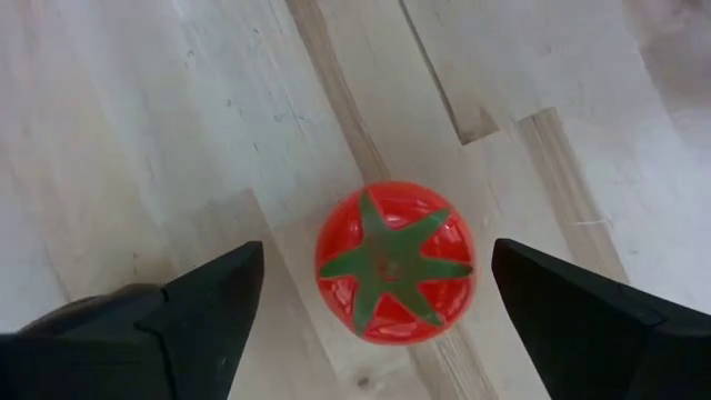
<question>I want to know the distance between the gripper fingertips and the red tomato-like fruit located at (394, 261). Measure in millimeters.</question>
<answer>4</answer>
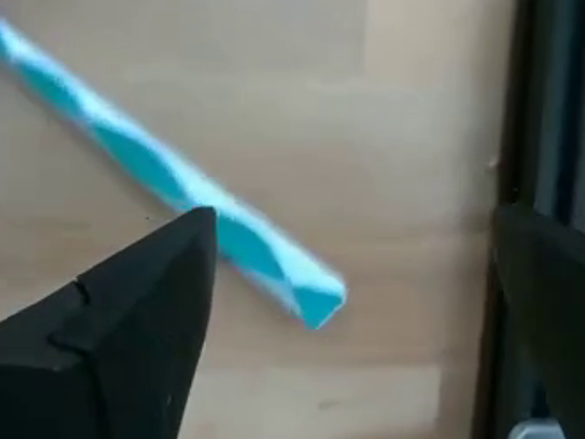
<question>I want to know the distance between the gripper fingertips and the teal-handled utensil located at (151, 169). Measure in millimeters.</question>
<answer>75</answer>
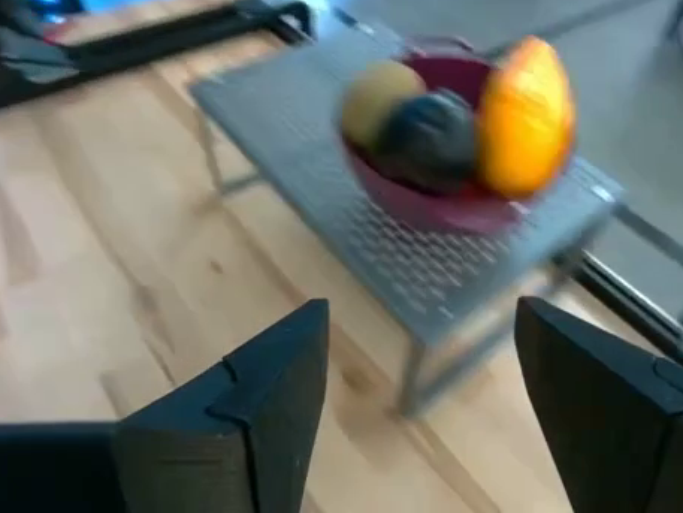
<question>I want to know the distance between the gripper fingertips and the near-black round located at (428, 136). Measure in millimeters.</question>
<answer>151</answer>
